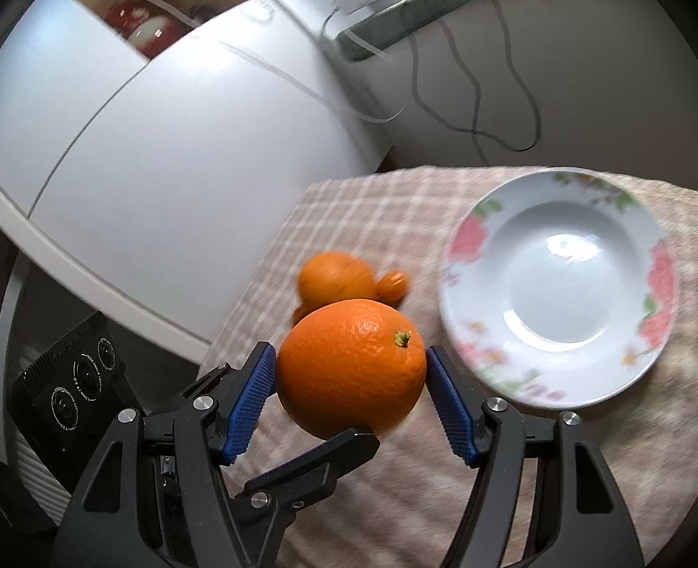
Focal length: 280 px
<question>How far does the large orange seen at (351, 365) sit from the white flowered plate seen at (561, 286)? Answer in centimeters. Roughly is fine. Just the number.</question>
<answer>16</answer>
<question>How far does pixel (298, 469) sit from pixel (271, 356)? Answer in centimeters. Roughly is fine. Just the number.</question>
<answer>5</answer>
<question>How far does pixel (284, 103) sit from pixel (209, 106)? Answer in centimeters. Roughly is fine. Just the number.</question>
<answer>15</answer>
<question>How far does pixel (206, 228) sit from pixel (151, 84)? Answer in centimeters. Roughly is fine. Just the number.</question>
<answer>28</answer>
<question>How far does the camera sit from the large orange seen at (351, 365)? Answer in centimeters. Roughly is fine. Just the number.</question>
<answer>9</answer>
<question>distance from camera to pixel (284, 103)? Answer in centimeters. Roughly is fine. Just the number.</question>
<answer>44</answer>
